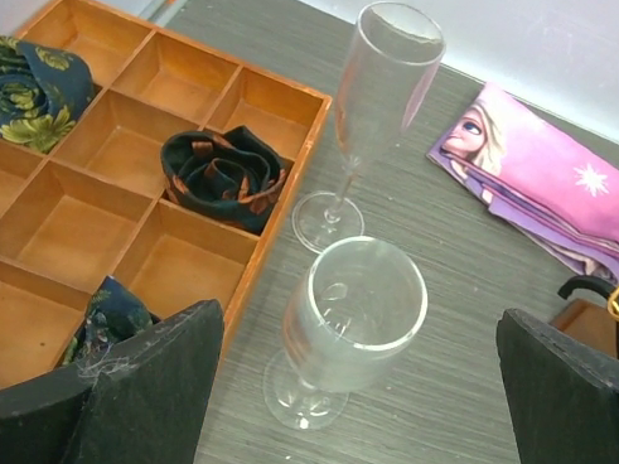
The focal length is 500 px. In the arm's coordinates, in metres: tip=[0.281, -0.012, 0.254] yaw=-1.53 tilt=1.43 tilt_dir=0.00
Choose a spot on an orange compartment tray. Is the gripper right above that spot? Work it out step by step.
Orange compartment tray: at (88, 180)
Spot straight below the gripper: (270, 452)
Error right in the picture ≈ -0.159 m
Error up in the picture ≈ 0.176 m
Picture right, in the arm's axes = (cos(yaw), sin(yaw)) = (cos(-1.53), sin(-1.53)) = (0.041, -0.999)
Picture up, in the arm's axes = (-sin(yaw), cos(yaw)) = (0.999, 0.041)
Move = error right × picture right + error up × picture up = -0.159 × (0.041, -0.999) + 0.176 × (0.999, 0.041) = (0.169, 0.166) m
New position = tip + move = (0.281, -0.012) + (0.169, 0.166) = (0.450, 0.154) m
Length of the move = √(0.169² + 0.166²) = 0.237 m
Lined up (within 0.02 m)? 0.237 ≥ 0.02, so no
